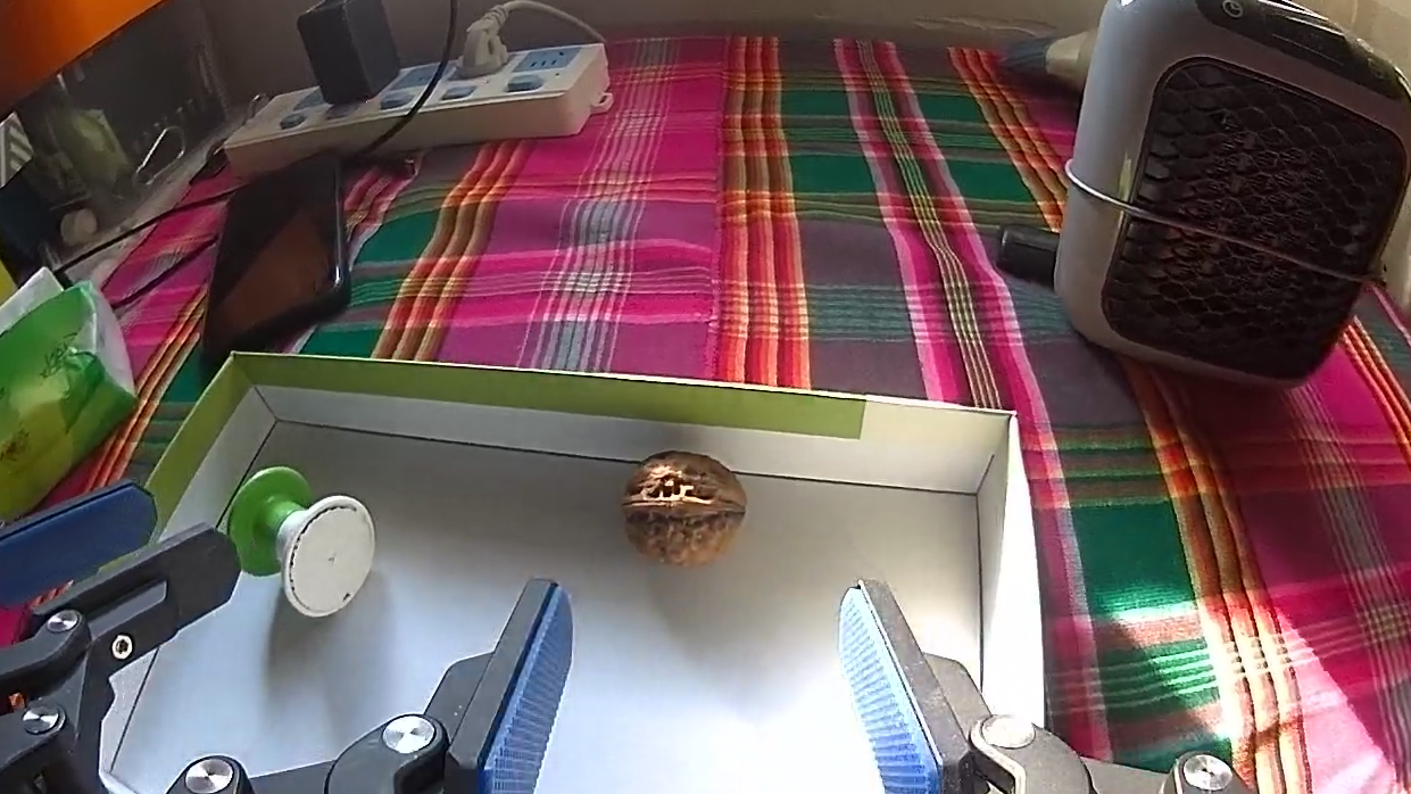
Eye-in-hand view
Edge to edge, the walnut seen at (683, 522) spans 3 cm.
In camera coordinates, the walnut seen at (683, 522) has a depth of 16 cm.
